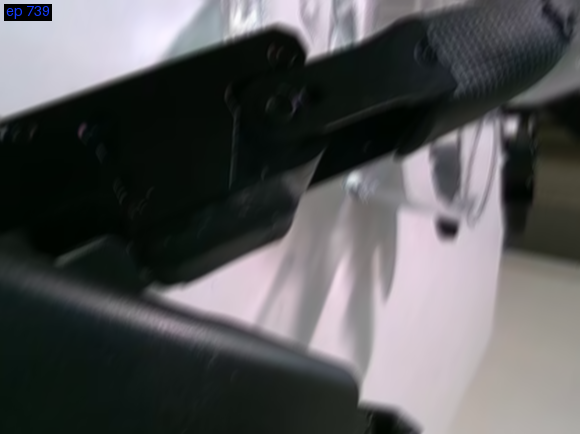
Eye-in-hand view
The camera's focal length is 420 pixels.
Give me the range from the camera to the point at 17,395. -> In camera coordinates, the point at 17,395 has a depth of 4.6 centimetres.
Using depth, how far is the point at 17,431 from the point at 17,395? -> The segment joining the point at 17,431 and the point at 17,395 has a length of 0.4 centimetres.
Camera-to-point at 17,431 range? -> From the viewpoint of this photo, the point at 17,431 is 4.6 centimetres away.
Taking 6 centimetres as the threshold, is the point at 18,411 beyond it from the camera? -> Nope.
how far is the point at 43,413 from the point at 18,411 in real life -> In the real scene, the point at 18,411 and the point at 43,413 are separated by 0.3 centimetres, point to point.
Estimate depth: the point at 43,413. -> The point at 43,413 is at a depth of 4.7 centimetres.
